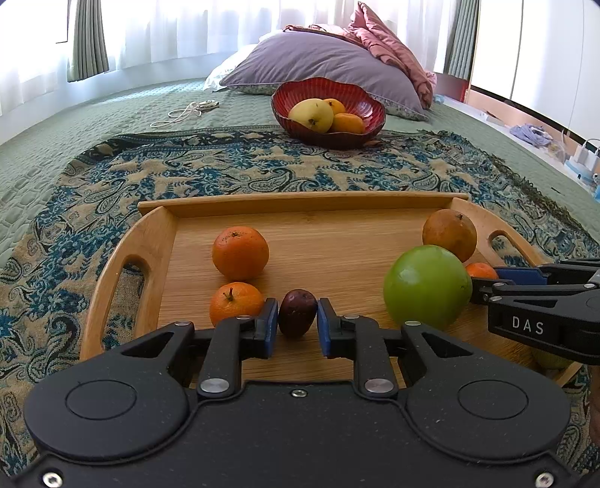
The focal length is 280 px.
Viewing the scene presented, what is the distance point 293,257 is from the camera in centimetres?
22.4

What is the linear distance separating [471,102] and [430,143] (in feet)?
4.236

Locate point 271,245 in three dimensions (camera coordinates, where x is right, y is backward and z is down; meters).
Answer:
(-0.023, -0.234, 0.007)

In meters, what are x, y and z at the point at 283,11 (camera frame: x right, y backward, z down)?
(-0.079, -1.121, -1.184)

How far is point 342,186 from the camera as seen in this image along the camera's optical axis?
1.120ft

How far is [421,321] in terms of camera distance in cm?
14.8

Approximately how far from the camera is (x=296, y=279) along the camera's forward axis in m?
0.206

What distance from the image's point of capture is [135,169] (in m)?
0.346

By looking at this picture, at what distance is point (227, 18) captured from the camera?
1.111m

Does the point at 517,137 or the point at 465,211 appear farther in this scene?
the point at 517,137

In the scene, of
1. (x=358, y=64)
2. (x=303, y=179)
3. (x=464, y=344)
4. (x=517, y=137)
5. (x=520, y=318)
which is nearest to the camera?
(x=464, y=344)

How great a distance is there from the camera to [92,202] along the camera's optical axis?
11.01 inches

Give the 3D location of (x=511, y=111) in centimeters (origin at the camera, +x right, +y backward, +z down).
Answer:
(110.6, -102.8, -65.0)

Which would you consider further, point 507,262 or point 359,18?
point 359,18

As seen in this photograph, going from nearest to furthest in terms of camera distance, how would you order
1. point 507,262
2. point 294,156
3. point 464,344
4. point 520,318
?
point 464,344 → point 520,318 → point 507,262 → point 294,156

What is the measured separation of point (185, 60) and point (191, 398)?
1652 mm

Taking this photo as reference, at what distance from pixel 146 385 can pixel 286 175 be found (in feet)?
1.025

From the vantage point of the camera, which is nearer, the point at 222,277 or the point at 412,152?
the point at 222,277

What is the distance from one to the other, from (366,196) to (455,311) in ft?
0.527

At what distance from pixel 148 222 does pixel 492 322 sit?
10.24 inches

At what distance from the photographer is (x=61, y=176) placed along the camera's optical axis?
314 millimetres

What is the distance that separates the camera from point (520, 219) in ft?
1.011

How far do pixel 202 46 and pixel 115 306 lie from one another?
1.528 metres
